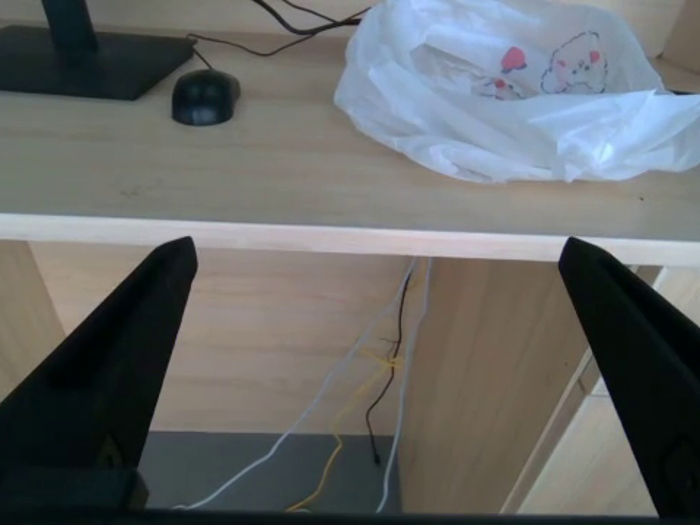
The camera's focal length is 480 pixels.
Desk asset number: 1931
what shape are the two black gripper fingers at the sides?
long, tapering wedges
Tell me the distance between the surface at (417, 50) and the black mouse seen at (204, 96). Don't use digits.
twenty-five centimetres
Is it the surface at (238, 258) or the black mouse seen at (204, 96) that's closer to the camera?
the black mouse seen at (204, 96)
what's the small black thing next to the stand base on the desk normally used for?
moving a computer's cursor
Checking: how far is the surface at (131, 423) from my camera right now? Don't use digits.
nine centimetres
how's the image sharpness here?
a bit soft and grainy
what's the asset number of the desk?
1931
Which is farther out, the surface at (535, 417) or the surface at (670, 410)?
the surface at (535, 417)
